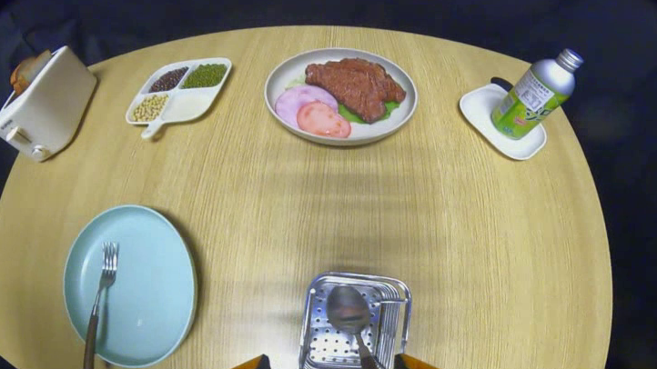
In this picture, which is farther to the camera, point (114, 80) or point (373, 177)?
point (114, 80)

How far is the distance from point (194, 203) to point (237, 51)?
1.103ft

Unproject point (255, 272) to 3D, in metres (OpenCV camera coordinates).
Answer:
(-0.075, 0.100, 0.284)

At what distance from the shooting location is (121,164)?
13.84 inches

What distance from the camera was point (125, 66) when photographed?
1.568 feet

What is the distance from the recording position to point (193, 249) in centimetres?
29.3

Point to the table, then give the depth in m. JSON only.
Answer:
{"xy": [472, 211], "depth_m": 0.321}

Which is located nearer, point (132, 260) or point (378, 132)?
point (132, 260)

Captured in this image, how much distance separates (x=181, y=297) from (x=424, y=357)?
0.264 m

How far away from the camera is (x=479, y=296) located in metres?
0.273

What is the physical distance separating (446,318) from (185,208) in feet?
1.057

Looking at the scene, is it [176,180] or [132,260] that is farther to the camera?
[176,180]

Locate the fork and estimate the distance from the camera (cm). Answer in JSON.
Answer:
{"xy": [92, 339], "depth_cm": 20.3}

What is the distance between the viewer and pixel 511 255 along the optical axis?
0.295 m

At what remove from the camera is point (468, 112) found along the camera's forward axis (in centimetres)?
38.1

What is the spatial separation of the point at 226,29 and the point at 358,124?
419 mm

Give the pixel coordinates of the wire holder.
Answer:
(328, 349)

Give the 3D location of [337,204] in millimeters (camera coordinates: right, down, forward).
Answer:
(9, 25, 322)

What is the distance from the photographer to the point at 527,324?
0.254 m

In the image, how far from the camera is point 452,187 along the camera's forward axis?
335 mm

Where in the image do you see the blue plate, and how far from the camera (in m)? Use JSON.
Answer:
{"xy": [130, 284], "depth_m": 0.266}
